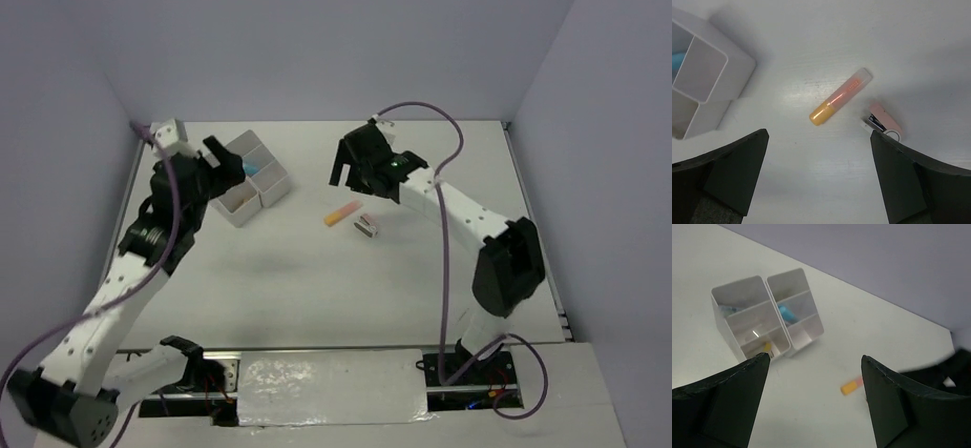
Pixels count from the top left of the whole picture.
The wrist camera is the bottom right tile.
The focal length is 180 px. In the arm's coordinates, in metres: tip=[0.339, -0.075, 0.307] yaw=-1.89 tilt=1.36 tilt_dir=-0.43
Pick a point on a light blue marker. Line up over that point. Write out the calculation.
Light blue marker: at (787, 313)
Where the gripper would land: (755, 398)
Offset right in the picture ≈ 0.024 m
Offset up in the picture ≈ 0.165 m
Picture right, in the arm's axes = (cos(yaw), sin(yaw)) = (cos(-1.89), sin(-1.89)) = (-0.314, -0.949)
Picture up, in the arm's axes = (-sin(yaw), cos(yaw)) = (0.949, -0.314)
Move = offset right × picture right + offset up × picture up = 0.024 × (-0.314, -0.949) + 0.165 × (0.949, -0.314) = (0.149, -0.075) m
Target = tip + move = (0.339, -0.075) + (0.149, -0.075) = (0.488, -0.150) m
Distance to move = √(0.149² + (-0.075)²) = 0.167 m
Lined up before moving (within 0.02 m)? 0.167 ≥ 0.02, so no
